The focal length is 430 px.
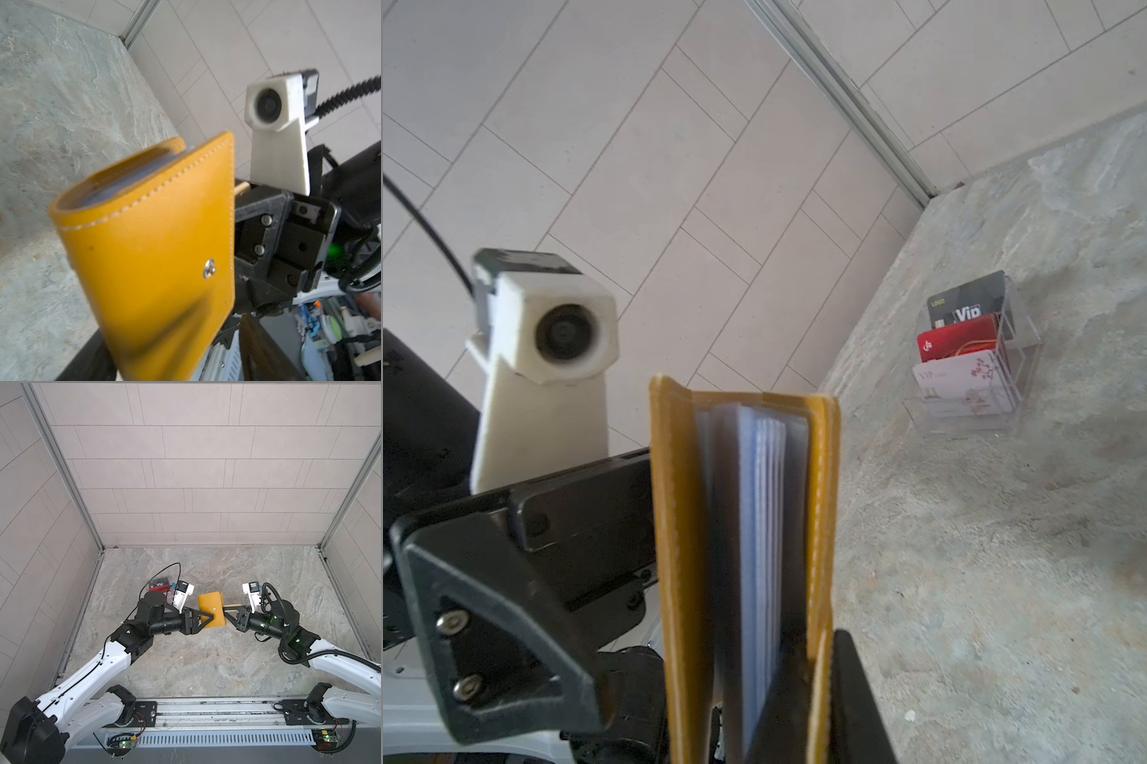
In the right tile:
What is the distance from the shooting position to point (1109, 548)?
23.9 centimetres

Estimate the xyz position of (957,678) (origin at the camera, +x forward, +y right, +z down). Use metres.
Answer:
(0.273, 0.135, 0.193)

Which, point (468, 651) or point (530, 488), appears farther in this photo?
point (530, 488)

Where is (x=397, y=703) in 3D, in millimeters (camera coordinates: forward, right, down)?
(350, -282, 234)

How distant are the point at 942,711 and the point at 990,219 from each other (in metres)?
0.528

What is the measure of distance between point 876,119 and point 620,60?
39.0 centimetres

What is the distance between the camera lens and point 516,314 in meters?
0.150

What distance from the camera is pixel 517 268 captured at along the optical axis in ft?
0.507

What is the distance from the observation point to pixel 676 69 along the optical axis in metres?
0.665

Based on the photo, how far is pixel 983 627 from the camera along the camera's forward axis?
276mm

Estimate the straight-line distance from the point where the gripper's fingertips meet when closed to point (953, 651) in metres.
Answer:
0.265

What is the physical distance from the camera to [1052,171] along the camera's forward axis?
49.6cm

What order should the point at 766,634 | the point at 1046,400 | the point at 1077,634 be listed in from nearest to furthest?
the point at 766,634 → the point at 1077,634 → the point at 1046,400

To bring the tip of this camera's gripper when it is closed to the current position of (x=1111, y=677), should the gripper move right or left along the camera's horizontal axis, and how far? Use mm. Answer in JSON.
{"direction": "right", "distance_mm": 180}

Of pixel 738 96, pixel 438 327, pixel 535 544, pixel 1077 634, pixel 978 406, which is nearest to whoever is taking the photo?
pixel 535 544

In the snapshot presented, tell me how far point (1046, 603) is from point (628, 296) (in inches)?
24.63

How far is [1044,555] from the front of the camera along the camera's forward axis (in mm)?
269

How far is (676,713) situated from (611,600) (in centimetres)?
12.0

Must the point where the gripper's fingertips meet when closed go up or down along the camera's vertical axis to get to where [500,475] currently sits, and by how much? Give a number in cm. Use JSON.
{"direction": "up", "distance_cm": 2.4}

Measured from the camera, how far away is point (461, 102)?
0.605 m

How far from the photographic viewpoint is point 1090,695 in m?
0.208

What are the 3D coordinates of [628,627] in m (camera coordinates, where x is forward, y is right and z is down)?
(0.189, -0.058, 0.101)

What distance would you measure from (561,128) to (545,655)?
26.79 inches

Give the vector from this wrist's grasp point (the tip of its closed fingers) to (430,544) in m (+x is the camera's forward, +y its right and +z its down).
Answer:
(0.043, -0.105, -0.012)

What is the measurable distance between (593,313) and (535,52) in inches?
24.70

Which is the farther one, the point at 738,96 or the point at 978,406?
the point at 738,96

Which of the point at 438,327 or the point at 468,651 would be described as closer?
the point at 468,651
